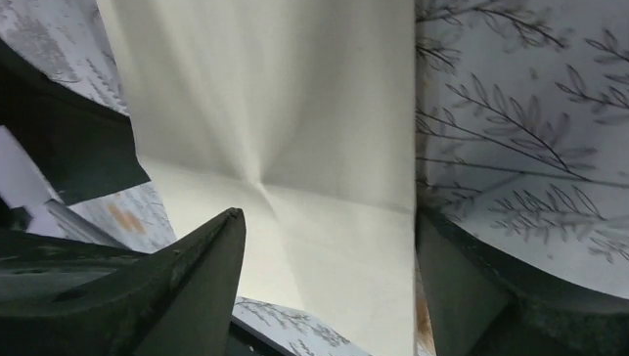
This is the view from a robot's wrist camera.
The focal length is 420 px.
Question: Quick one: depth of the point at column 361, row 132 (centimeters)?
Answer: 14.0 centimeters.

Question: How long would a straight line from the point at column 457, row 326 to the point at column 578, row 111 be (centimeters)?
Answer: 5.9 centimeters.

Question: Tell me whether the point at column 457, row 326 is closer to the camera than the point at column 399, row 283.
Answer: Yep.

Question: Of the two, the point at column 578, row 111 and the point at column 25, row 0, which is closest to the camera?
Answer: The point at column 578, row 111.

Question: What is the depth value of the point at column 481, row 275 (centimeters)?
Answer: 8.5 centimeters.

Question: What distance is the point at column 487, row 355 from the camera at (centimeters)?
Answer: 8.1 centimeters.

